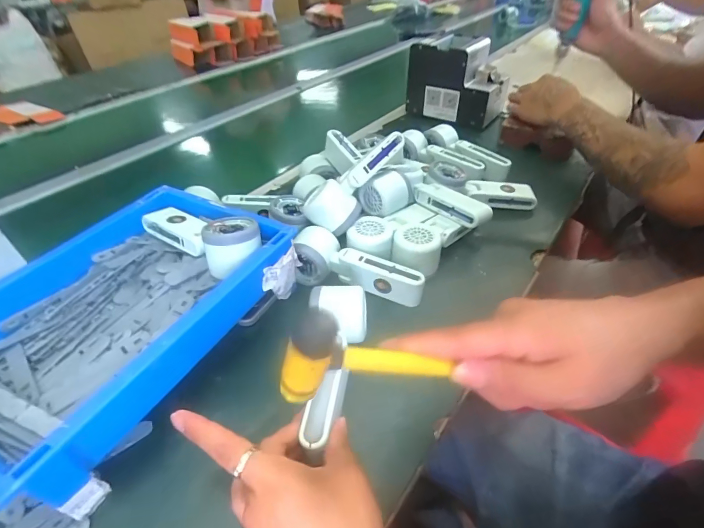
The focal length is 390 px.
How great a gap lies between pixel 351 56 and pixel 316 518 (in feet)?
7.040

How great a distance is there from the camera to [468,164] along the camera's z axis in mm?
613

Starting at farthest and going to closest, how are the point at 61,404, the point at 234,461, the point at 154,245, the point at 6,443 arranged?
1. the point at 154,245
2. the point at 61,404
3. the point at 6,443
4. the point at 234,461

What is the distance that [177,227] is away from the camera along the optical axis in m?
0.436

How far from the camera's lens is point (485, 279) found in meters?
0.490

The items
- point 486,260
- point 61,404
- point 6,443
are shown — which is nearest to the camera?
point 6,443

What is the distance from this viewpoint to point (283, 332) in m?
0.433

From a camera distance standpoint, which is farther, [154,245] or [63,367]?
[154,245]

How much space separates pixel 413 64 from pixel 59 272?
716mm

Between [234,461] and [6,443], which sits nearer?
[234,461]

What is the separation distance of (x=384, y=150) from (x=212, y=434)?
14.65 inches

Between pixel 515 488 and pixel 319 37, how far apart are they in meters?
1.666

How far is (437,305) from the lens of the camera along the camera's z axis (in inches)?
19.12

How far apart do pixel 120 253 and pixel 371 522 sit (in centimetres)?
37.5

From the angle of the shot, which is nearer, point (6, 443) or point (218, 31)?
point (6, 443)

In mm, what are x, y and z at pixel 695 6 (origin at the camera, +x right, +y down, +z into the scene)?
(1189, -893, 1344)

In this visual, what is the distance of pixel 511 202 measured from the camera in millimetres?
574

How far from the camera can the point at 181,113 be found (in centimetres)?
147.1

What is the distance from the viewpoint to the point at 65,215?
81.0cm

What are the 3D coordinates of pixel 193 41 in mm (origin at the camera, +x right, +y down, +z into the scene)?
(-478, -669, 1169)

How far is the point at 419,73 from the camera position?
0.799 metres

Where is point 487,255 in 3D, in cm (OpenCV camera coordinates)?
(17.5, -1.1, 50.2)

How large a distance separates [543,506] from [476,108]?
0.677 metres
